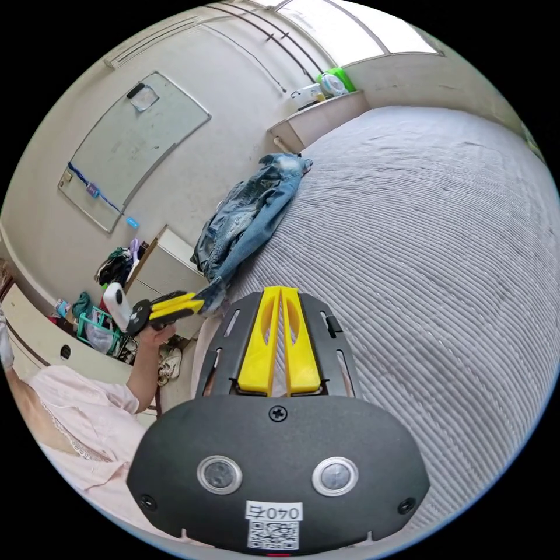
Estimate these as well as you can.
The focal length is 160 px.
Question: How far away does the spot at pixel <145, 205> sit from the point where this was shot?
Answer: About 92.9 cm.

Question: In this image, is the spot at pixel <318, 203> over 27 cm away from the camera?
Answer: Yes.

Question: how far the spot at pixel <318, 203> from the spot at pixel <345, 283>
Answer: About 28.7 cm.

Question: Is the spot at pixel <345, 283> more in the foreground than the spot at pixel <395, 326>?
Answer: No.

